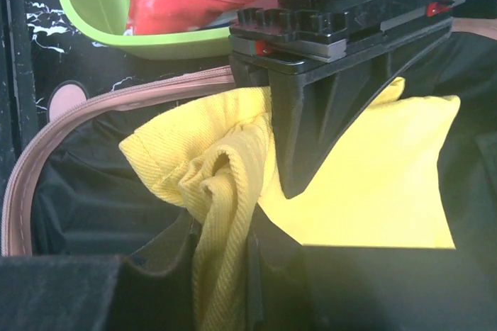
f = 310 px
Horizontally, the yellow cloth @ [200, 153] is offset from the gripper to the left.
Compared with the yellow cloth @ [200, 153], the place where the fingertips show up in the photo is lower.
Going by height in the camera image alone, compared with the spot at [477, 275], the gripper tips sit higher.
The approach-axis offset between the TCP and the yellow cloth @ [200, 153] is 6 mm.
